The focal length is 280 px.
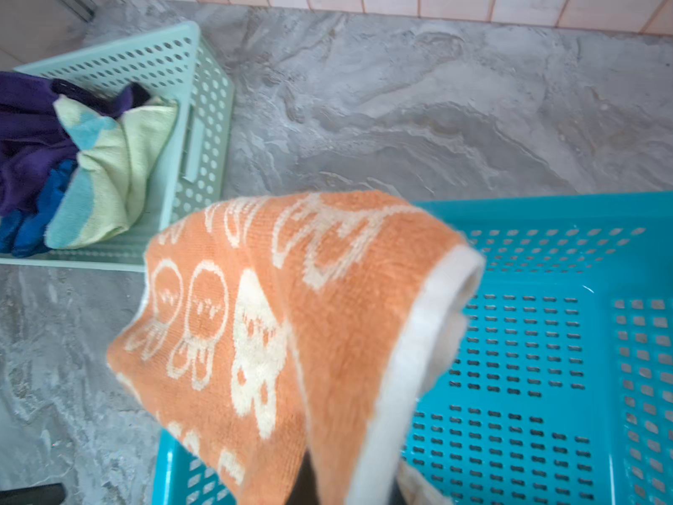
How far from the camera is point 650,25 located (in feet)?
0.792

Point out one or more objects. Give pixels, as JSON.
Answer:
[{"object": "cloth", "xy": [264, 306]}]

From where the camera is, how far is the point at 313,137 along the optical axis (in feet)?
1.078

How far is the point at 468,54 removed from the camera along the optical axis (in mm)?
287

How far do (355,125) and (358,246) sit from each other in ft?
0.869

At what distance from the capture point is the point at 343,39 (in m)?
0.337

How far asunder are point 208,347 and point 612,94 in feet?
1.252

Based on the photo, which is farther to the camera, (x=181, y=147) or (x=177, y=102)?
(x=177, y=102)

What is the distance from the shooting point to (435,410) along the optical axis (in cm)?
24.7

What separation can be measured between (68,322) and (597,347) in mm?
610

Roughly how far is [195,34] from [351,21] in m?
0.177

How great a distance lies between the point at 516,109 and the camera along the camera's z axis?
264mm

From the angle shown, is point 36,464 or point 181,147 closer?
point 181,147

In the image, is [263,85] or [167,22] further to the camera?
[167,22]

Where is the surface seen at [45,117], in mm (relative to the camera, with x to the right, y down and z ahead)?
(-404, -177, 401)

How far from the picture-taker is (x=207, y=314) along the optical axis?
19.1 cm

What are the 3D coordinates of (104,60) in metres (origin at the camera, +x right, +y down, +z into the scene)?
(-0.292, -0.227, 0.360)

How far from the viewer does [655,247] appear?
0.529ft
